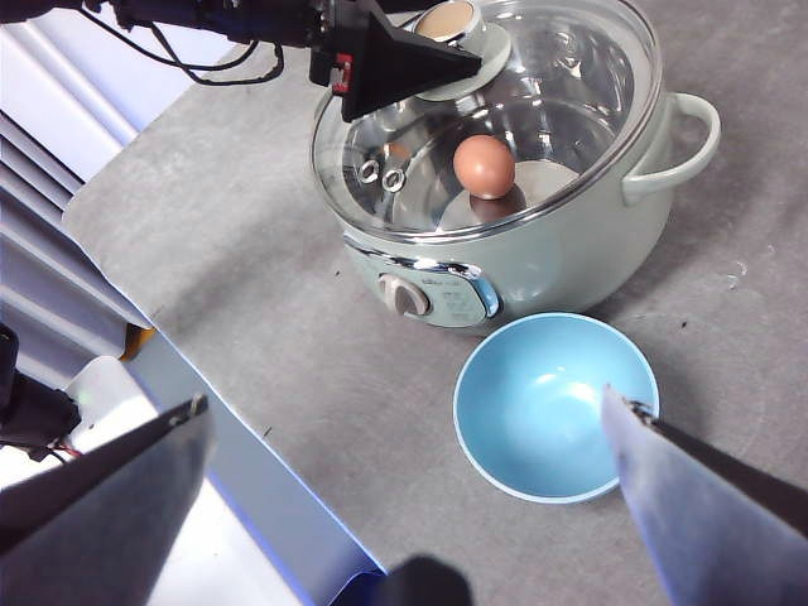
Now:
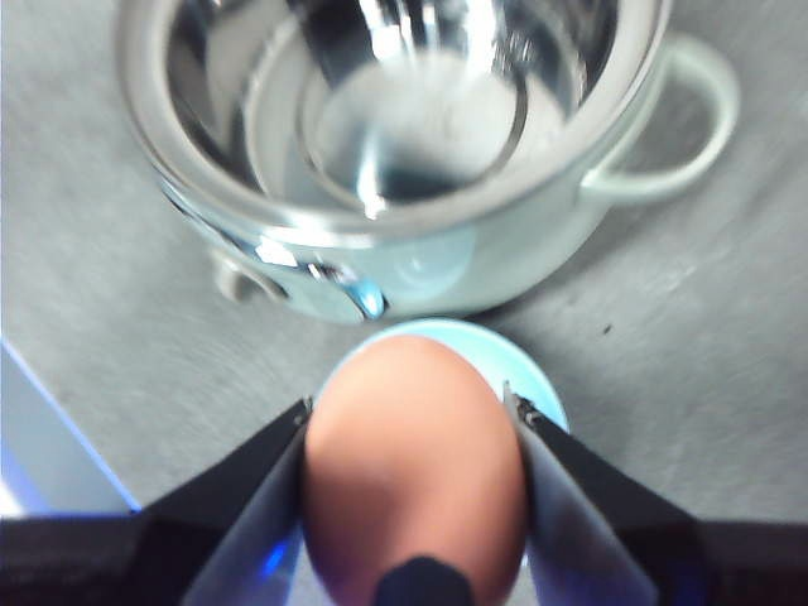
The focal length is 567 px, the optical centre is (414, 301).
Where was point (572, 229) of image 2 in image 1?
[629, 232]
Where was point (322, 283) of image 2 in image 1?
[455, 276]
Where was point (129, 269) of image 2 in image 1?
[311, 338]
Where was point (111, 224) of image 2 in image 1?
[298, 311]
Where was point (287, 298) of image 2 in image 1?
[430, 308]
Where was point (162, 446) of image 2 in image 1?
[341, 455]
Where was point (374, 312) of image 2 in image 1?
[493, 308]
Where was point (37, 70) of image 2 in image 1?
[243, 225]
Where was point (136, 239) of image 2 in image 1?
[315, 317]
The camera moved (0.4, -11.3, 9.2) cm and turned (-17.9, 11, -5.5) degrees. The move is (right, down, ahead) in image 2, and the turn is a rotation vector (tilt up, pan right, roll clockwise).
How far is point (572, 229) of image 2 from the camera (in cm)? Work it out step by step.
Same point in image 1: (629, 232)
Lens distortion: small
Without the rotation = (629, 232) rotated by (17.9, -11, 5.5) degrees = (538, 65)
Parallax in y = 65 - 229 = -164 px
Pixels from centre = 65 - 301 = -236 px
Depth = (focal length * move down - pixels from centre * move ahead) / parallax = (567 * (-11.3) - (-236) * 9.2) / (-164) = (-6407.1 - (-2171.2)) / (-164) = -4235.9 / (-164) = 25.8 cm
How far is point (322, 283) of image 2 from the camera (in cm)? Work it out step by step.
Same point in image 1: (455, 276)
Lens distortion: small
Without the rotation = (455, 276) rotated by (17.9, -11, 5.5) degrees = (355, 88)
Parallax in y = 88 - 283 = -195 px
Pixels from centre = 88 - 301 = -213 px
Depth = (focal length * move down - pixels from centre * move ahead) / parallax = (567 * (-11.3) - (-213) * 9.2) / (-195) = (-6407.1 - (-1959.6)) / (-195) = -4447.5 / (-195) = 22.8 cm
